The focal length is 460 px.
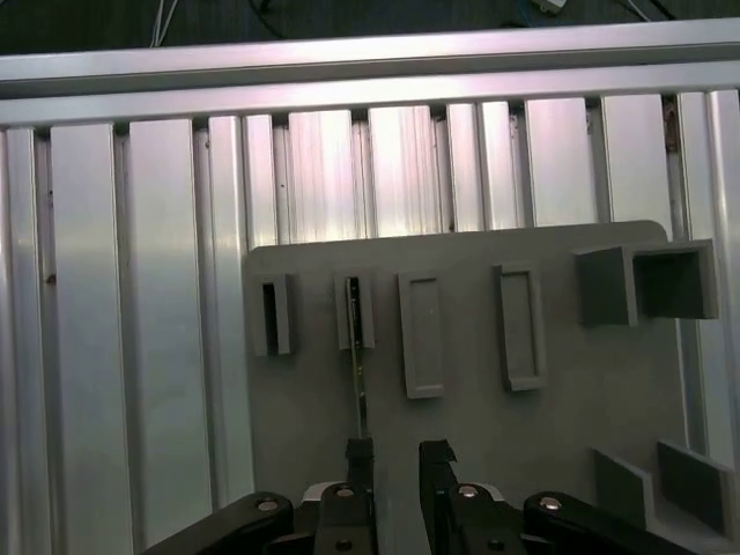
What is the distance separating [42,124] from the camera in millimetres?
228

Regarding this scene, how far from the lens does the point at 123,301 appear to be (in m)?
0.23

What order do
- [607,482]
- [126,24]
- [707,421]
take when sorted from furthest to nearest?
[126,24] → [707,421] → [607,482]

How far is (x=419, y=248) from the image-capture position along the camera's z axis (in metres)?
0.22

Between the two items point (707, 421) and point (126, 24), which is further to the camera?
point (126, 24)

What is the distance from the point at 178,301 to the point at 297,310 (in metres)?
0.06

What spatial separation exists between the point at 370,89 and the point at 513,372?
155 mm

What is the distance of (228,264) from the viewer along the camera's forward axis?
22.7cm

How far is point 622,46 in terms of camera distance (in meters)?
0.23

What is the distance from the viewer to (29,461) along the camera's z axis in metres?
0.22

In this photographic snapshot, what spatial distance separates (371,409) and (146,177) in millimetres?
160

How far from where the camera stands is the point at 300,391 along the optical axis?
8.58 inches

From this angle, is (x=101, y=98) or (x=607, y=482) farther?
(x=101, y=98)

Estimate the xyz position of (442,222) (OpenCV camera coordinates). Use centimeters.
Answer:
(3.7, -3.1, 22.8)

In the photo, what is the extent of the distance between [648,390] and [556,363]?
4.7 centimetres

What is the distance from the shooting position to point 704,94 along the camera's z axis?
0.766 ft

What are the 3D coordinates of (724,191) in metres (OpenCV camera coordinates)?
(0.182, -0.048, 0.232)
